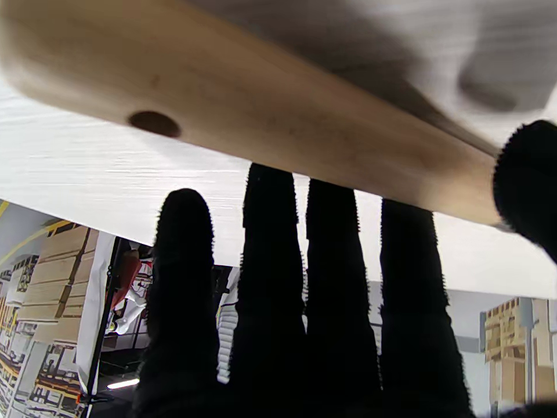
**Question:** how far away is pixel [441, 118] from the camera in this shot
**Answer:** Looks like 10.4 cm.

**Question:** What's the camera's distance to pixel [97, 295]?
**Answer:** I'd estimate 95.4 cm.

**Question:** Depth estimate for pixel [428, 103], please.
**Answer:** 9.7 cm, roughly.

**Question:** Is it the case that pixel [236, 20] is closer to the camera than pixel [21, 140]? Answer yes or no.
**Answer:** yes

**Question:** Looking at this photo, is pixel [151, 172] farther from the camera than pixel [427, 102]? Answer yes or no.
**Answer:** yes

